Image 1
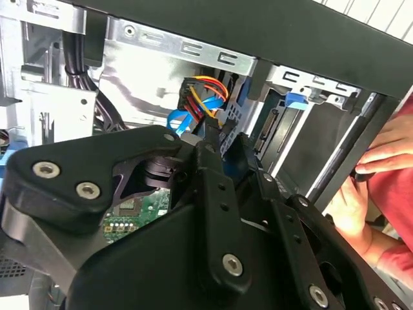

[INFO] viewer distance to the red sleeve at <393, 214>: 0.659 meters
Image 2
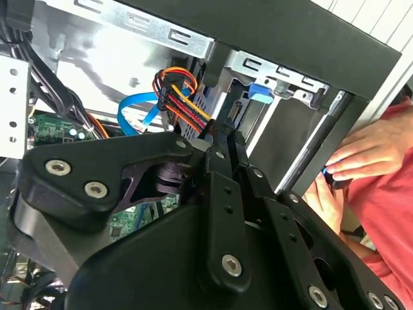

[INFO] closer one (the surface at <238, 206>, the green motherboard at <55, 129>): the surface at <238, 206>
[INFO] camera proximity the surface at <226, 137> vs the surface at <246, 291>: the surface at <246, 291>
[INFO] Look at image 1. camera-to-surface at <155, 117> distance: 0.342 meters
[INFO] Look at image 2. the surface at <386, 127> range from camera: 0.441 meters
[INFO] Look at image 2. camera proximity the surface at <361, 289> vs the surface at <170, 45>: the surface at <361, 289>
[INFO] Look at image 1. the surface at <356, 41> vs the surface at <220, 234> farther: the surface at <356, 41>
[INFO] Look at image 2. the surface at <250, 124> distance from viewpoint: 0.200 meters
